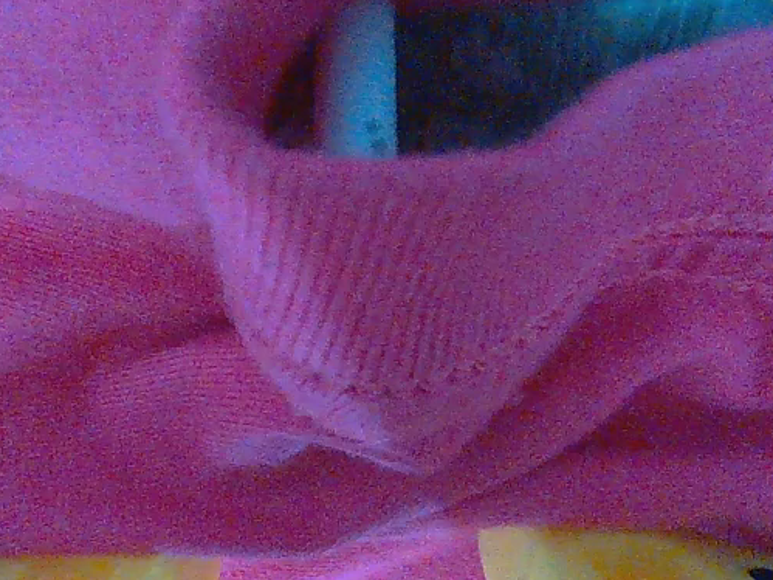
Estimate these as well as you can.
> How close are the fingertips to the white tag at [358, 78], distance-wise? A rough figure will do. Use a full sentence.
The Euclidean distance from the gripper fingertips to the white tag at [358, 78] is 6 cm.
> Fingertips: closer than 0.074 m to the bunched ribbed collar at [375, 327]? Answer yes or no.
yes
